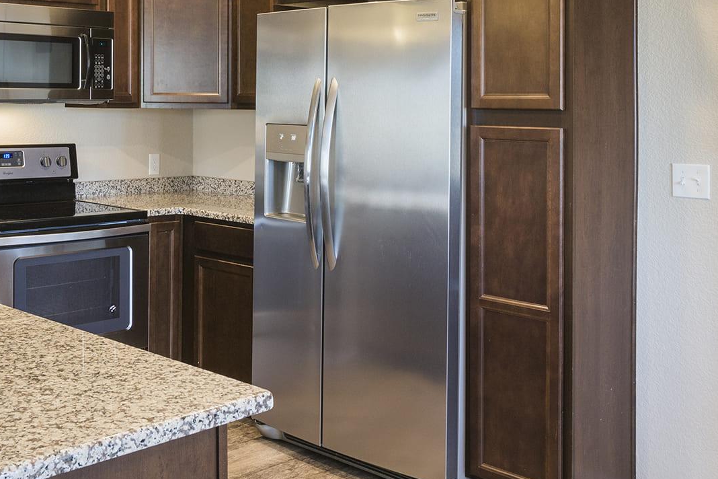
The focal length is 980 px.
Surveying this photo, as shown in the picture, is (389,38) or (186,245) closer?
(389,38)

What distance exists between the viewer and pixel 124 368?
1.65 m

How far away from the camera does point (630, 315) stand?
352 cm

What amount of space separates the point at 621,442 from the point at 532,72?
128 centimetres

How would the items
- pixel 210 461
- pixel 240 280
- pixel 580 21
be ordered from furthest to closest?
pixel 240 280 → pixel 580 21 → pixel 210 461

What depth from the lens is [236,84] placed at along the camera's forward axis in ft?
14.9

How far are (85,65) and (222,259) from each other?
1044 mm

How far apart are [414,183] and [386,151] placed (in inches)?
6.1

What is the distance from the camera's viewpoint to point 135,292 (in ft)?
13.5

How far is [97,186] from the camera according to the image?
474 cm

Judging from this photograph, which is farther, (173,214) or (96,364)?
(173,214)

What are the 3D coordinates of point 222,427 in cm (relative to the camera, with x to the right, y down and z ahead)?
(-22, 29, 154)

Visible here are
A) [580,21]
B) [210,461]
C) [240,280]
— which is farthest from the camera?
[240,280]

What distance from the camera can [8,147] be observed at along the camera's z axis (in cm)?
429

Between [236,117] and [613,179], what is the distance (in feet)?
7.07

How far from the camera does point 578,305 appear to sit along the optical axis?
3.22 m

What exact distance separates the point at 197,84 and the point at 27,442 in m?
3.43

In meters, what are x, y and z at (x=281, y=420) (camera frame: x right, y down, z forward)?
(-0.31, 0.71, 3.87)

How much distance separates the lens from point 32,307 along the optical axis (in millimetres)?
3745

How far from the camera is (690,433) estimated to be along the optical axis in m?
3.46

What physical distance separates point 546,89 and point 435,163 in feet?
1.39

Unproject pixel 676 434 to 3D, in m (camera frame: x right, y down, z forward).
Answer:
(1.03, 0.64, 3.49)
